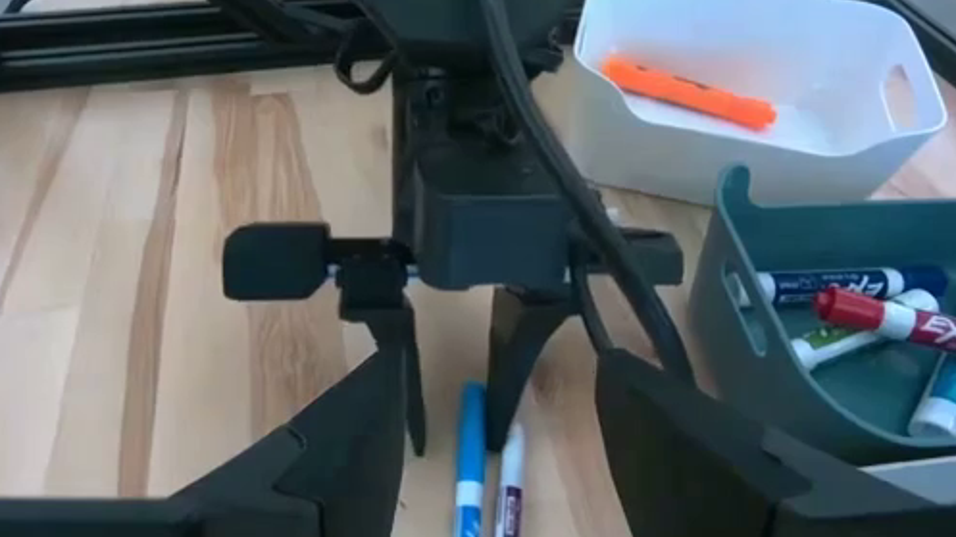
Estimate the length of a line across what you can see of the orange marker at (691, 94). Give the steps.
Real size ≈ 12.2 cm
Edge pixels: (602, 67), (773, 120)
Size in the image = sqrt((773 - 602)^2 + (120 - 67)^2) = 179 px
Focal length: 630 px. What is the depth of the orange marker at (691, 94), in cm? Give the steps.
Distance = focal length * real size / size in the image = 630 * 12.2 / 179 = 42.9 cm
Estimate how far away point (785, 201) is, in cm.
35.9
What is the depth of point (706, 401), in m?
0.083
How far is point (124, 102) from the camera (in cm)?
43.0
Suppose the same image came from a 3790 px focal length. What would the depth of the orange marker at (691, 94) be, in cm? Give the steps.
Distance = focal length * real size / size in the image = 3790 * 12.2 / 179 = 258.3 cm
